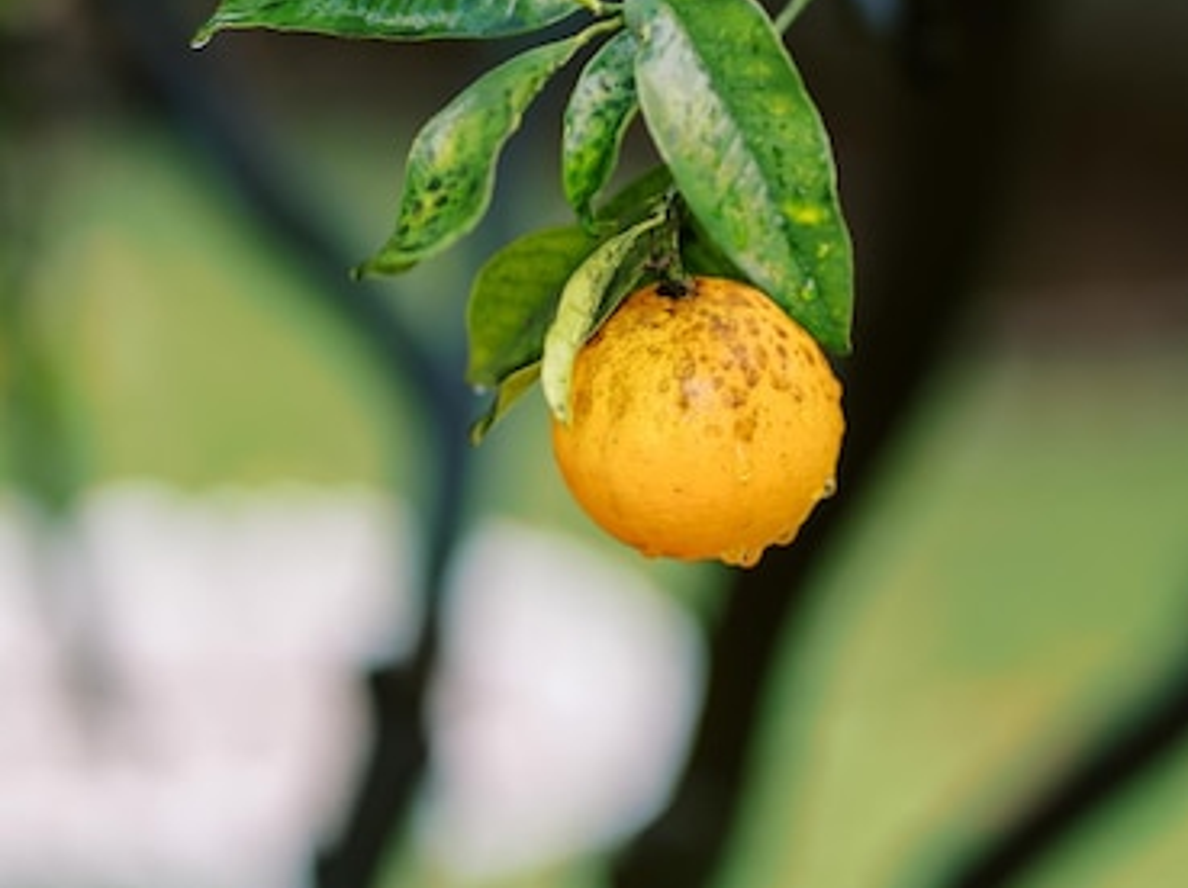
What's the grasp width for the yellow citrus fruit @ (x=700, y=423)? Answer in cm. A rough figure will do.
Answer: 6 centimetres
How far is the yellow citrus fruit @ (x=700, y=423) from me, looking through this camera? Answer in cm. A rough figure will do.
Answer: 83 centimetres
